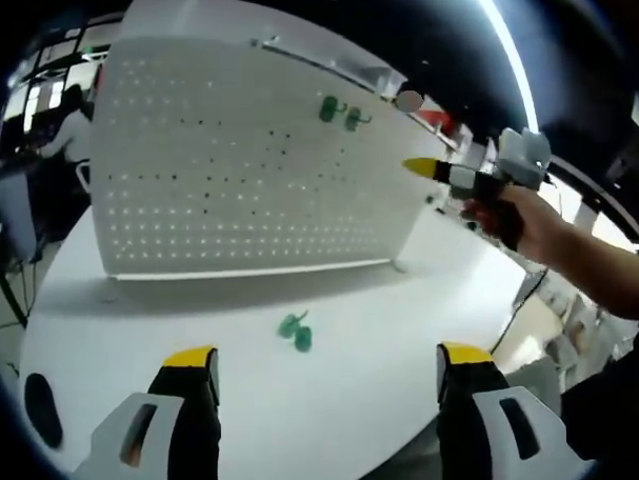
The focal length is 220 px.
The pegboard near [238, 154] vs the surface at [237, 105]: is the first one farther from the camera?
yes

Could you estimate how far the white table near [406, 333] is from the camera? [mm]
385 mm

Along the viewing direction, how far away is the surface at [400, 418]? [mm]
220 mm

